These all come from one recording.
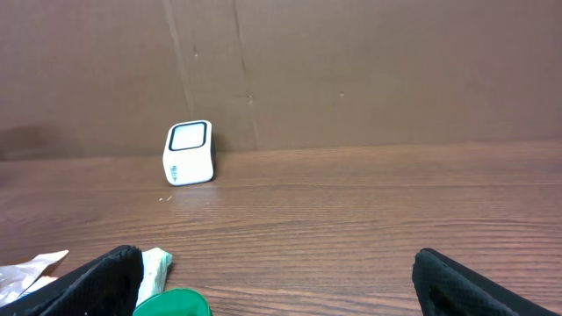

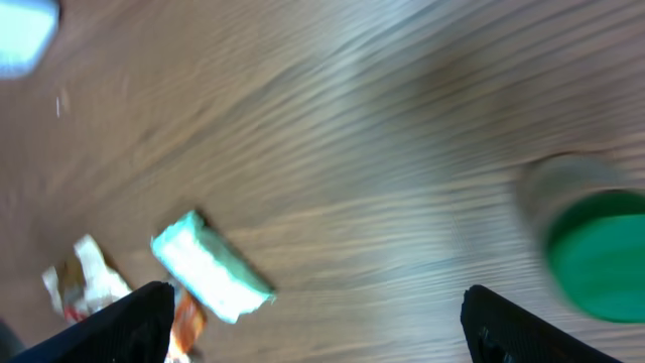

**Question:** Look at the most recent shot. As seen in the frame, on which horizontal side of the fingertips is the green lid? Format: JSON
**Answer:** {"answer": "right"}

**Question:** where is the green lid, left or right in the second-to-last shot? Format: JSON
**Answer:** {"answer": "left"}

